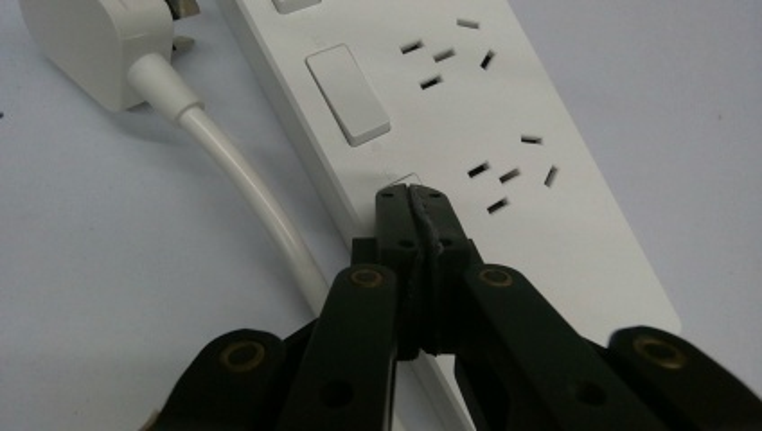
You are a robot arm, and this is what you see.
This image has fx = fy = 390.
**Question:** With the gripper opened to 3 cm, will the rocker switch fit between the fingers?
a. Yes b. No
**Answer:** a

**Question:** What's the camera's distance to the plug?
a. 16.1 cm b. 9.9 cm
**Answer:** b

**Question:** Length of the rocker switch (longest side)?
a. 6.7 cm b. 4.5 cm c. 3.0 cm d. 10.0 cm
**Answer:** c

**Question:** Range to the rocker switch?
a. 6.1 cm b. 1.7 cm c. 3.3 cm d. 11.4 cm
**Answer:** d

